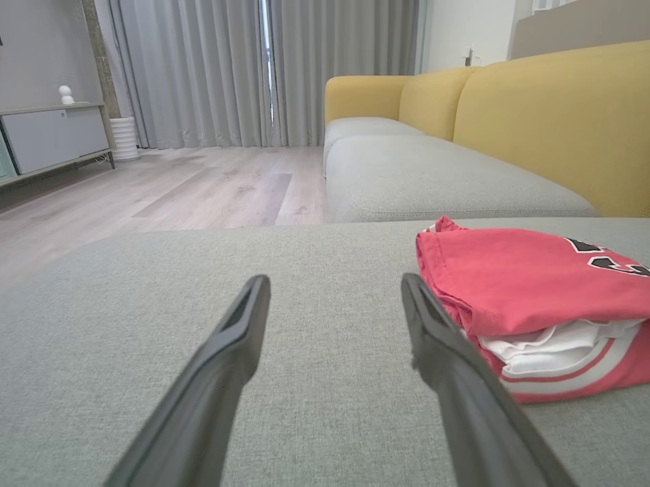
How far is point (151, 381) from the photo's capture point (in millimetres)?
216

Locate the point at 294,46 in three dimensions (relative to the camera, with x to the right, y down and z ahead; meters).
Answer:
(-0.299, -1.929, 3.280)

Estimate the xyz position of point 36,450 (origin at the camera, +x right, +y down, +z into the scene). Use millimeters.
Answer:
(-162, 116, 176)

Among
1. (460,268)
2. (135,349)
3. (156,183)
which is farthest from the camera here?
(156,183)

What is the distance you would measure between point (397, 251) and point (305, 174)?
83.42 inches

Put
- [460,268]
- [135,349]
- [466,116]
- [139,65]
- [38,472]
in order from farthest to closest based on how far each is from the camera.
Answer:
1. [139,65]
2. [466,116]
3. [460,268]
4. [135,349]
5. [38,472]

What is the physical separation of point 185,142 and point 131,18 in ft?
3.925

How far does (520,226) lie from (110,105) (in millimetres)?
3378

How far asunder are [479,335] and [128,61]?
4.159 meters

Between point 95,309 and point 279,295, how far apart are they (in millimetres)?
165

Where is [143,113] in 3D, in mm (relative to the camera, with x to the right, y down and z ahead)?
(-1895, -1354, 3501)

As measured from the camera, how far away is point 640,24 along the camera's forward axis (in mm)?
924

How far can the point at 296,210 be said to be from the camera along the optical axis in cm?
167.7

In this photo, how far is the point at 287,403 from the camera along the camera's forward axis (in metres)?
0.198

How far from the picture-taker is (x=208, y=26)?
3217mm

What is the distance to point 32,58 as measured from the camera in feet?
7.453

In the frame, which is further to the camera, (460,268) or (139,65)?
(139,65)

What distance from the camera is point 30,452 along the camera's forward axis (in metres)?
0.174

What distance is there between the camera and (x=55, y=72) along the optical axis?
248.8 centimetres

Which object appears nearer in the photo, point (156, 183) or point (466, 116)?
point (466, 116)

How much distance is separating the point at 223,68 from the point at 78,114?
1.547 meters

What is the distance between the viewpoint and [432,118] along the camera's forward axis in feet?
6.055
